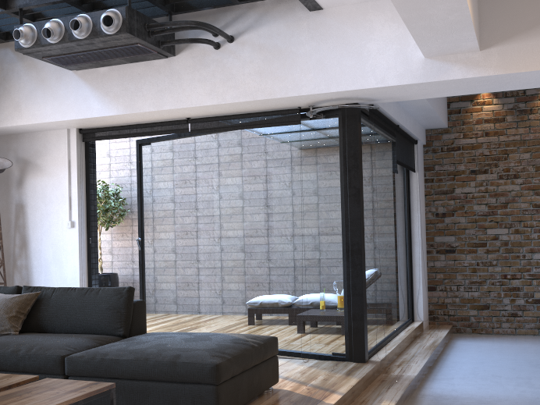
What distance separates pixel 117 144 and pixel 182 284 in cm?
383

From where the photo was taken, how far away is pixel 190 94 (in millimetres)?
5463

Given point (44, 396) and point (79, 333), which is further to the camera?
point (79, 333)

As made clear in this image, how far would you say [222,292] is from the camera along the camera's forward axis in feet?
20.8

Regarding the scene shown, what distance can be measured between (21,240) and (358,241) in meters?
3.21

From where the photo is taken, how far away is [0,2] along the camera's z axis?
521cm

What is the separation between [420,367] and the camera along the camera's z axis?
18.7 ft

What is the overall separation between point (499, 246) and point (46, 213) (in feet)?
16.5

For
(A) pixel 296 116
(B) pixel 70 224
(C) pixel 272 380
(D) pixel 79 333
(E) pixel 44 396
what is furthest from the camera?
(B) pixel 70 224

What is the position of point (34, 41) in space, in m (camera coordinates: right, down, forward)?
(-1.75, -1.20, 5.11)

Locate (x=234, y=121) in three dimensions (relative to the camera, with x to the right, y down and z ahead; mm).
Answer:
(-300, -682, 5836)

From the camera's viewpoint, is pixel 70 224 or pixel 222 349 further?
pixel 70 224

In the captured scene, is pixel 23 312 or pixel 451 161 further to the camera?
pixel 451 161

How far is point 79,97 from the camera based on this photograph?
5.82 metres

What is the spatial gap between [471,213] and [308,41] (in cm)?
390

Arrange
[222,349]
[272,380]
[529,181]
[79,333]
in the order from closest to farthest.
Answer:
[222,349]
[272,380]
[79,333]
[529,181]

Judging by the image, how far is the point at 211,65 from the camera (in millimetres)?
5408

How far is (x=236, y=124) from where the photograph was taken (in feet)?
19.1

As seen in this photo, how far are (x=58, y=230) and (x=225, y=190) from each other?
1.59m

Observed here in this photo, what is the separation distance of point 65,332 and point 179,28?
7.69 feet

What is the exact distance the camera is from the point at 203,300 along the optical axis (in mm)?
6495

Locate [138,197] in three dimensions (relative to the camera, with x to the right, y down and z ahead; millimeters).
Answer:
(-1345, -56, 7028)

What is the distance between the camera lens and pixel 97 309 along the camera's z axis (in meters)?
4.80
